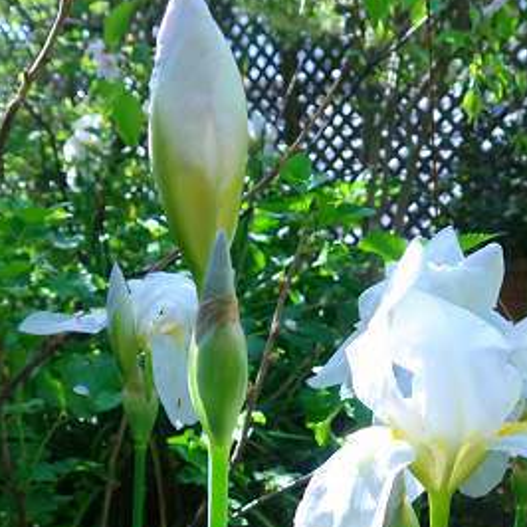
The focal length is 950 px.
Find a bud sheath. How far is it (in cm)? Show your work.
Pixel: (218, 351)
Opposite edges: (218, 234), (218, 444)
Span in pixels = 444 - 234 = 210 px
Actual span: about 5.4 cm
Distance from the camera = focal length * actual span / span in pixels = 950 * 5.4 / 210 = 24.4 cm
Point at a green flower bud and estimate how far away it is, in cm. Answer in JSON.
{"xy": [197, 127], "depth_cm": 24.7}
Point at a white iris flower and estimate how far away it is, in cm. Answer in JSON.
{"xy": [440, 413], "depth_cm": 25.2}
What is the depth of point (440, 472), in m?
0.261
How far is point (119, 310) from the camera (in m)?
0.306
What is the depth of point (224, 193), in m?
0.253
